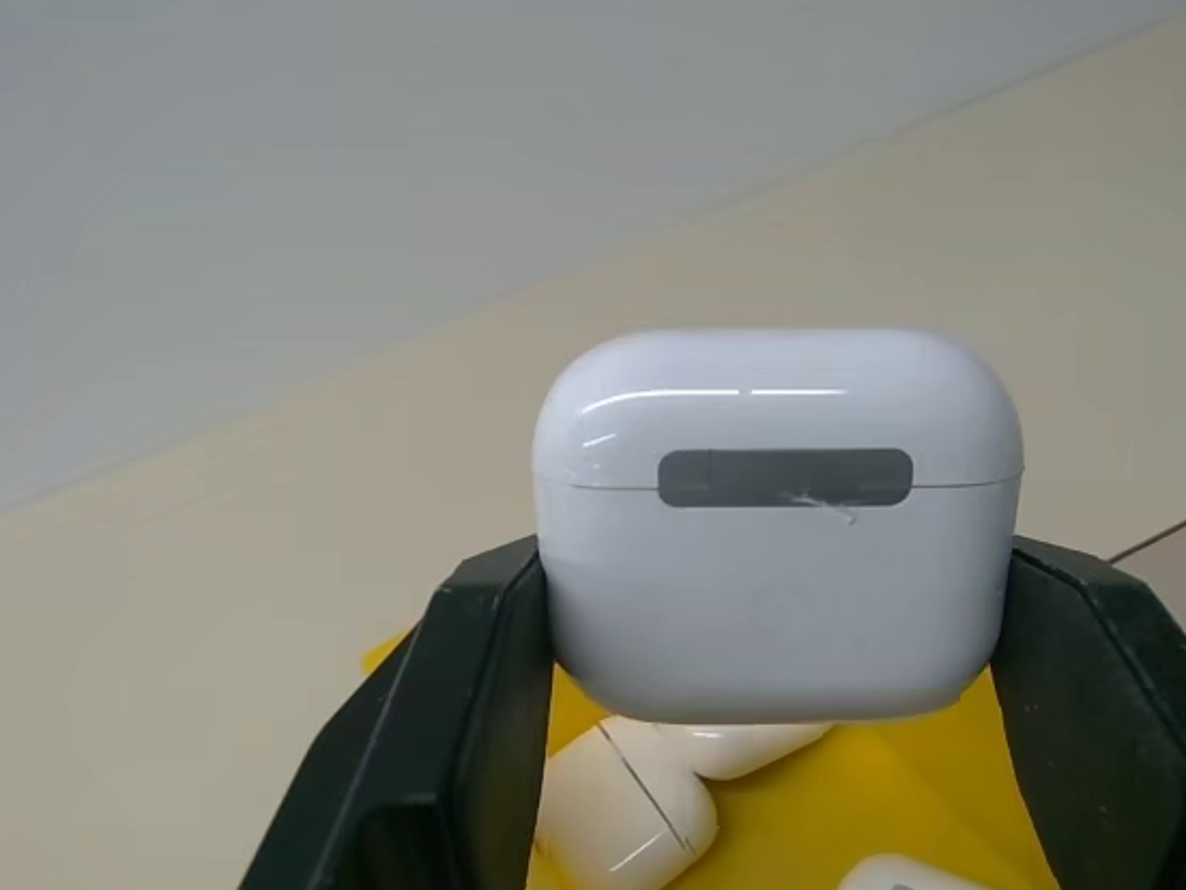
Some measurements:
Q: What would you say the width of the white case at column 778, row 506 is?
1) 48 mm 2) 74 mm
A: 1
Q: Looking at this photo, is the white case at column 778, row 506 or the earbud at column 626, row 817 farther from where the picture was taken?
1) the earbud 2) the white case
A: 1
